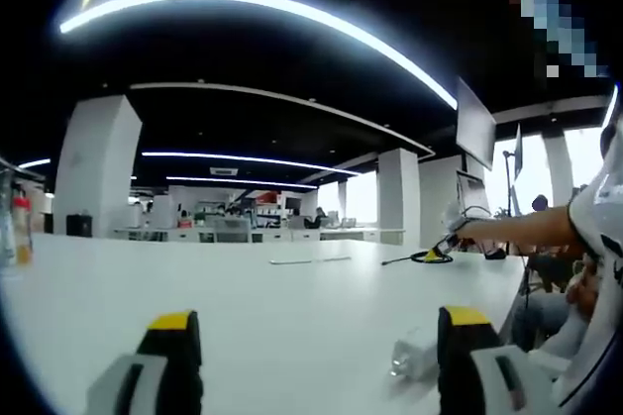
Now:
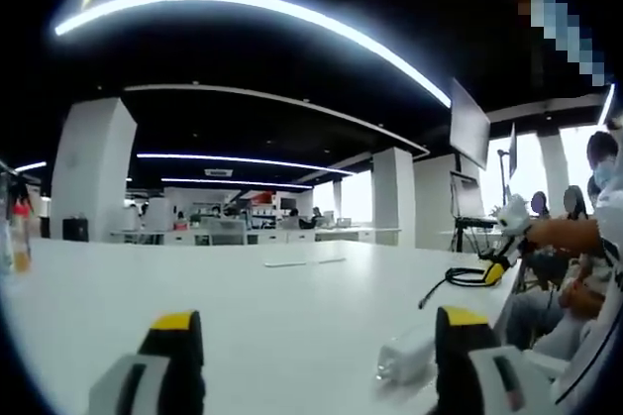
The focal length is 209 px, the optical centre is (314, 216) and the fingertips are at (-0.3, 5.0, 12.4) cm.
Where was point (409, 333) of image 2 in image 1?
[414, 332]
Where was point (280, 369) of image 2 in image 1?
[285, 368]
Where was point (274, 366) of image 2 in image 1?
[279, 365]
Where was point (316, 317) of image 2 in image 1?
[322, 314]
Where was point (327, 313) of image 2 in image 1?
[333, 310]
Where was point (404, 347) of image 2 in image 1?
[418, 342]
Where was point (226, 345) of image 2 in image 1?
[227, 342]
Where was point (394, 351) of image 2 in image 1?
[409, 345]
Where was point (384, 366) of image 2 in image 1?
[400, 362]
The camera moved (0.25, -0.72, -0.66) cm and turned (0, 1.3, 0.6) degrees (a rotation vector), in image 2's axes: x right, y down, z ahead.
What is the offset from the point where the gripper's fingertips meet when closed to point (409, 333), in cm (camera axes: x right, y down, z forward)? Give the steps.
In image 1: (414, 332)
Lens distortion: too large to triangulate
Estimated depth ≈ 15.6 cm
Right of the camera ≈ 8.7 cm
Down from the camera ≈ 10.9 cm
Offset = (right, down, depth) - fingertips = (8.7, 10.9, 15.6) - (-0.3, 5.0, 12.4) = (9.0, 5.9, 3.2) cm
Between the fingers? no
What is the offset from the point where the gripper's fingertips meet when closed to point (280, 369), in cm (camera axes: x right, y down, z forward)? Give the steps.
In image 1: (285, 368)
Lens distortion: too large to triangulate
Estimated depth ≈ 15.8 cm
Right of the camera ≈ -3.3 cm
Down from the camera ≈ 14.7 cm
Offset = (right, down, depth) - fingertips = (-3.3, 14.7, 15.8) - (-0.3, 5.0, 12.4) = (-3.0, 9.7, 3.4) cm
Between the fingers? no
